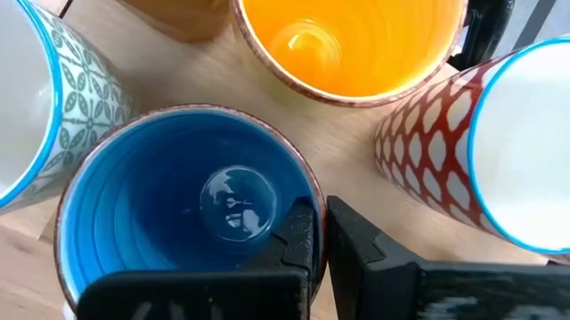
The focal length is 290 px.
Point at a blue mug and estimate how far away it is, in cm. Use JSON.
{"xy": [189, 183], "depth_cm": 14.7}
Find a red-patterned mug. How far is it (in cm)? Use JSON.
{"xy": [472, 147], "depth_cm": 10.6}
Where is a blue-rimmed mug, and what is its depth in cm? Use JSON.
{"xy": [66, 100], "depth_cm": 8.3}
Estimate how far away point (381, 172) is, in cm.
20.7
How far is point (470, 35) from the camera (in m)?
0.23
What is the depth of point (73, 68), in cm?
8.8
